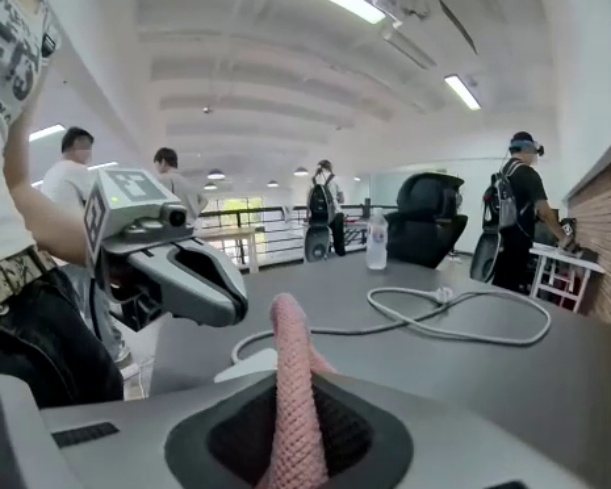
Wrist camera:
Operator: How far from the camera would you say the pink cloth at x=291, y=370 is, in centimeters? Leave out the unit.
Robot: 8.1
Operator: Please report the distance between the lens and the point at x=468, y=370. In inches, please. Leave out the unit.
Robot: 7.6
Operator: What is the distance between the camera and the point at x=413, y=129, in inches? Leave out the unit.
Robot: 186.1
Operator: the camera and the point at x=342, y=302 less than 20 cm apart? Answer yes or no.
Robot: No
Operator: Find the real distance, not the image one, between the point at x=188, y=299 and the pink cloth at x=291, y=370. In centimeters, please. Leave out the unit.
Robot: 9.5
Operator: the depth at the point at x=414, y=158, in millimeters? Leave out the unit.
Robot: 4871
